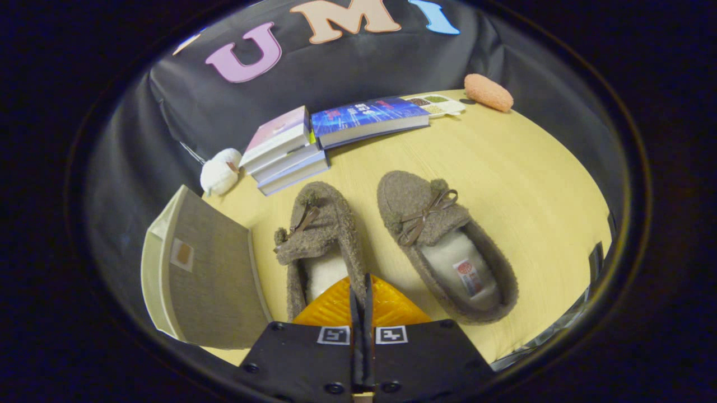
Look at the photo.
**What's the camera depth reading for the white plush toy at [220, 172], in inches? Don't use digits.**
Fifteen inches.

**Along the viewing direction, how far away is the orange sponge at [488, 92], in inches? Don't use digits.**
Fourteen inches.

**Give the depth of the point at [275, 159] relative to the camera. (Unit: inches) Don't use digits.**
Thirteen inches.

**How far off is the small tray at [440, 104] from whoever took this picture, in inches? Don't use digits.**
Seventeen inches.

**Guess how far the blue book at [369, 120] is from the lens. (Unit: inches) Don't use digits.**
Fourteen inches.

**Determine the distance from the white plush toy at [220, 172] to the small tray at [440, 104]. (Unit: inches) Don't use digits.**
Twenty-seven inches.

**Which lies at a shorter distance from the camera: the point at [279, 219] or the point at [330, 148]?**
The point at [279, 219].

